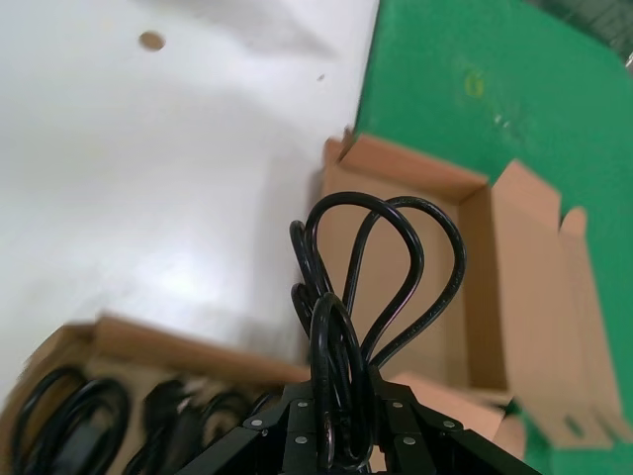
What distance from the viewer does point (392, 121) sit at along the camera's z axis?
50.7 cm

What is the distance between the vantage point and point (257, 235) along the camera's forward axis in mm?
391

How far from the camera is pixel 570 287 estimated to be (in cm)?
51.3

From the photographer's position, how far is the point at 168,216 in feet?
1.21

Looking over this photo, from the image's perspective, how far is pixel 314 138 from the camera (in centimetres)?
45.9

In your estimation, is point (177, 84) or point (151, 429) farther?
point (177, 84)

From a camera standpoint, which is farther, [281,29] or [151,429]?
[281,29]

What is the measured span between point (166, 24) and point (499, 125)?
1.578ft

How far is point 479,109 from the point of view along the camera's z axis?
583mm

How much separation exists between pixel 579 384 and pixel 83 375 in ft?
1.69

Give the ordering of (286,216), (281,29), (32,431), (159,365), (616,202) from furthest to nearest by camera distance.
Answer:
(616,202) > (281,29) > (286,216) > (159,365) > (32,431)

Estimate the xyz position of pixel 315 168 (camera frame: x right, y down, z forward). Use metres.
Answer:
(-0.004, -0.081, 0.444)

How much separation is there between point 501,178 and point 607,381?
0.943 ft

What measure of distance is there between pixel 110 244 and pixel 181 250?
0.06m

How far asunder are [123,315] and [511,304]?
0.38 m

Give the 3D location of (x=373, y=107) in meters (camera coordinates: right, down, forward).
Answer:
(0.071, -0.172, 0.502)

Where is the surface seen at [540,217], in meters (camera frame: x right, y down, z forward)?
(0.299, -0.030, 0.518)

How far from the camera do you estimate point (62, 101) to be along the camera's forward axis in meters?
0.37

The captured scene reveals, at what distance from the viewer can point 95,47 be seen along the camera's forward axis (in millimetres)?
407

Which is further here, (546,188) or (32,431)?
(546,188)

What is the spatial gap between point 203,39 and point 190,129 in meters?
0.13

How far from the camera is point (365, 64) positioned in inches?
21.17

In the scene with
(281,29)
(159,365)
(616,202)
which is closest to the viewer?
(159,365)
